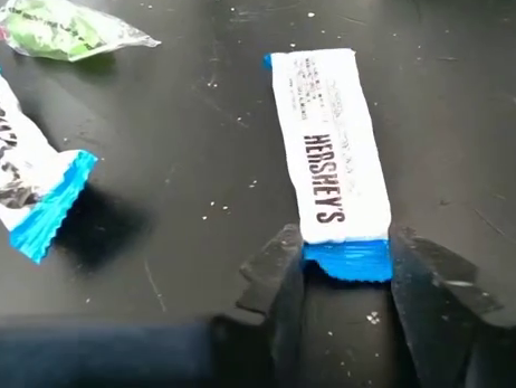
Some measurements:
open gripper how much for the blue-and-white candy bar in millimetres? Just about 30 mm.
